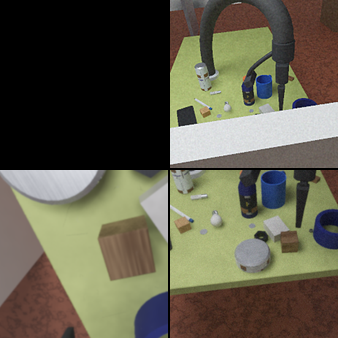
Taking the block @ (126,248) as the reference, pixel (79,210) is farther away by 35mm.
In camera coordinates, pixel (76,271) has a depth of 232mm.
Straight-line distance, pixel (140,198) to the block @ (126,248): 45mm.
